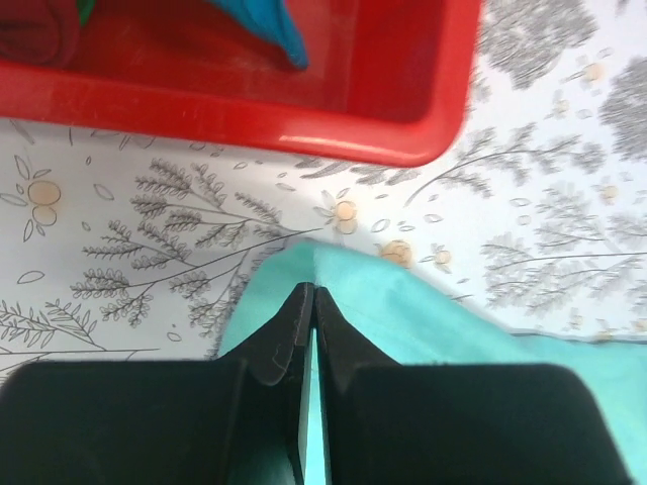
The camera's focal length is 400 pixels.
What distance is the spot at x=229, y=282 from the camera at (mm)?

The camera is 199 millimeters from the spot at x=229, y=282.

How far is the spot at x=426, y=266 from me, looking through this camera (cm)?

Its depth is about 22.1 centimeters.

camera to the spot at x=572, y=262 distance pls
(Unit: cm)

Depth: 24.4 centimeters.

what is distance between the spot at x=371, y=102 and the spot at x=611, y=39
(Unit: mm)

Around 165 millimeters.

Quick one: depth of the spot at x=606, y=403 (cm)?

Maybe 27.1 centimeters.

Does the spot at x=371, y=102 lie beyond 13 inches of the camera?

no

